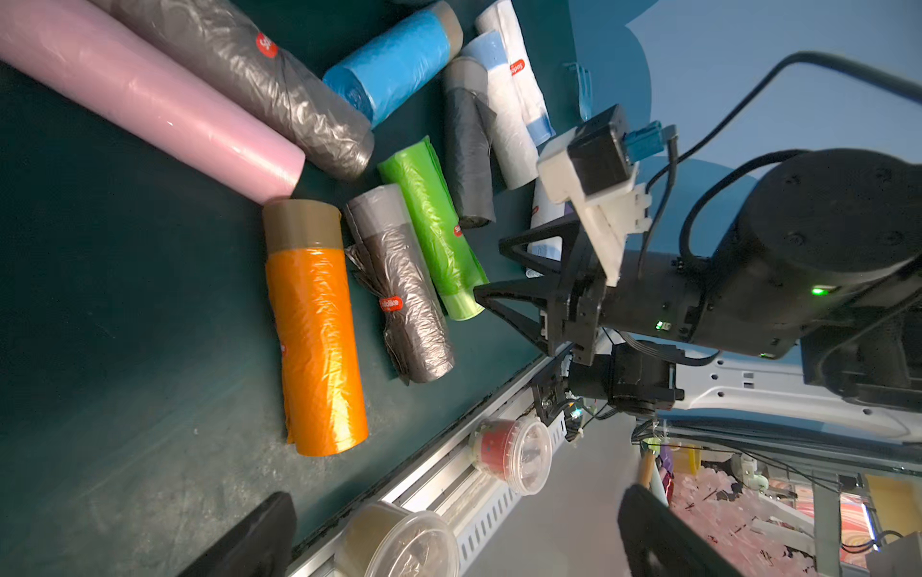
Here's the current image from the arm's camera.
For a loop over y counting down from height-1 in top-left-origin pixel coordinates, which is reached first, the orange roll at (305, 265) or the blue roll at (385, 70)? the orange roll
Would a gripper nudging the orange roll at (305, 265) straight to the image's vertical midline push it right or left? right
